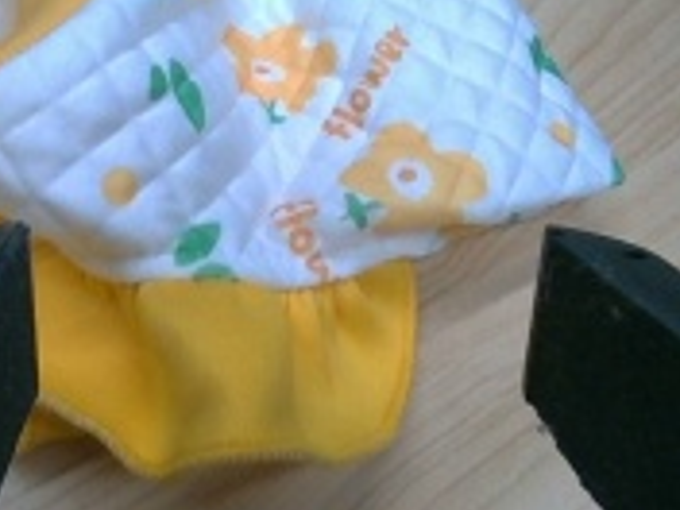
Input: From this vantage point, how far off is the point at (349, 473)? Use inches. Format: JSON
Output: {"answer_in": 6.6}
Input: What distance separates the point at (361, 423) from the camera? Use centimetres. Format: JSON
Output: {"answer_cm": 15.2}
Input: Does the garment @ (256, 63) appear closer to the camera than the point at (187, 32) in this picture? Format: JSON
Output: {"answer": false}
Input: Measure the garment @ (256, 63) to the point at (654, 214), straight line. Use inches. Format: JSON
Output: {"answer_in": 4.0}
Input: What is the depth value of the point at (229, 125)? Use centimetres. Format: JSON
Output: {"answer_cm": 16.4}
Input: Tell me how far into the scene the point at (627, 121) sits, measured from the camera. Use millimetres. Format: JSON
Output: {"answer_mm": 227}
